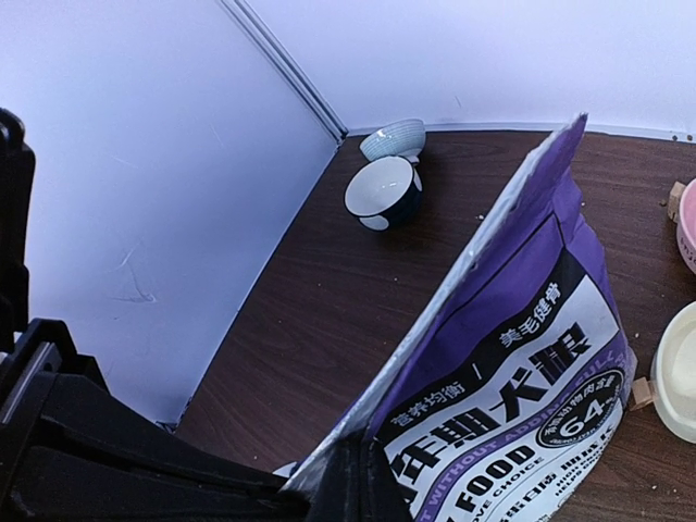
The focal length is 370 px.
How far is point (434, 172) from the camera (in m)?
0.562
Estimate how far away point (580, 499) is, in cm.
24.0
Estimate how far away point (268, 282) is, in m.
0.634
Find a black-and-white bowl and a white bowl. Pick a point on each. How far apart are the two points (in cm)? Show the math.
Black-and-white bowl: pixel (385, 193), depth ≈ 50.0 cm
White bowl: pixel (402, 138), depth ≈ 53.5 cm
Offset in the image plane ≈ 9.6 cm
Depth offset = 53.5 - 50.0 = 3.5 cm
Straight-line distance = sqrt(offset in the image plane^2 + depth offset^2) = sqrt(9.6^2 + 3.5^2) = 10.2 cm
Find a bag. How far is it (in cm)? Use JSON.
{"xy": [492, 410], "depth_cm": 12.8}
